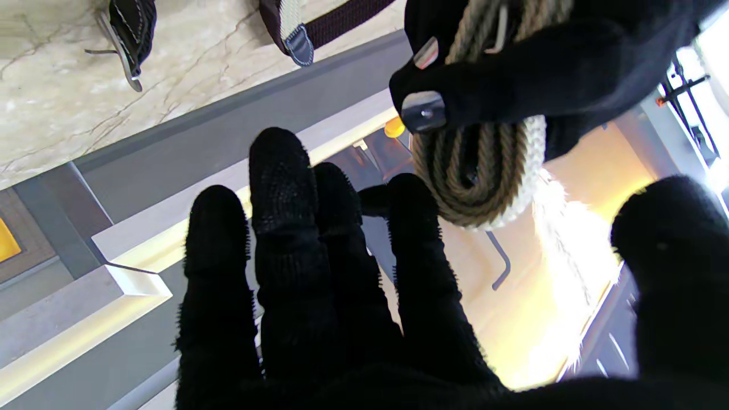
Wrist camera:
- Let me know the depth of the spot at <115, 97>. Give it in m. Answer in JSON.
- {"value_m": 0.277}
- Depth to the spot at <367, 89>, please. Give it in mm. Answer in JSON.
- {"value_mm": 509}
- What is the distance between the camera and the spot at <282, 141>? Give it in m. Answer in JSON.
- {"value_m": 0.086}
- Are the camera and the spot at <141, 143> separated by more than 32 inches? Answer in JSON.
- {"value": false}
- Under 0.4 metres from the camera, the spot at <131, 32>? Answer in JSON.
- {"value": true}
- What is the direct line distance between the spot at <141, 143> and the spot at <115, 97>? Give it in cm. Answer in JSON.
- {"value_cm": 9.9}
